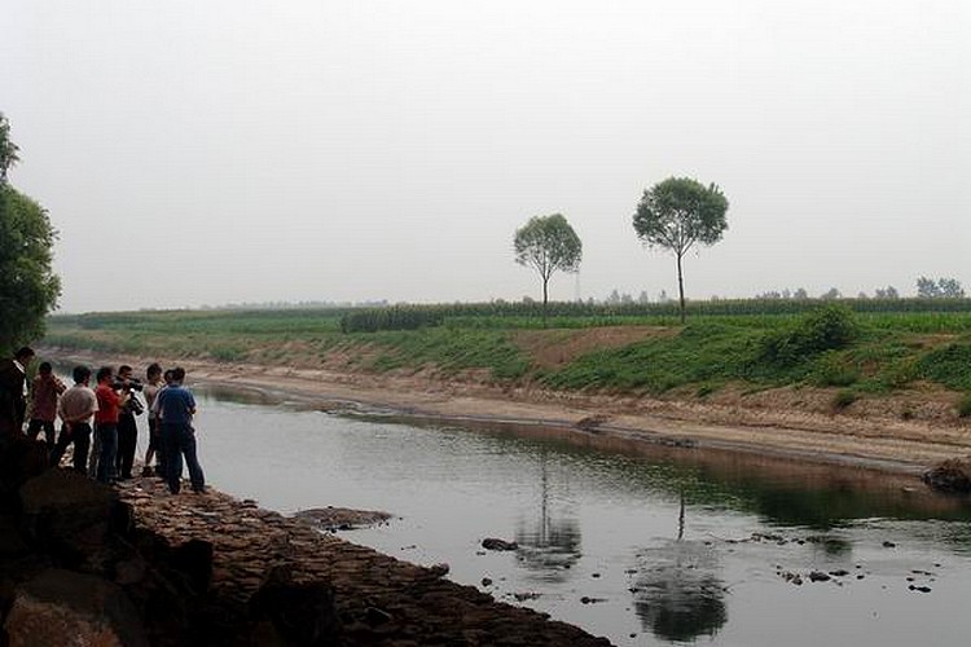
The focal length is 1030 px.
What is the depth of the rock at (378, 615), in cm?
1259.4
